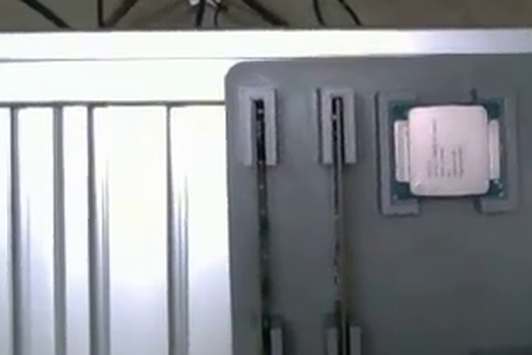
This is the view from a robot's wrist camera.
Which side should I shove the square processor from, right or left, so it slides out of the frame across the closer side edge? left
Which way should the camera turn, left or right, for the square processor to leave the frame before whatever is at the centre of the current view does? left
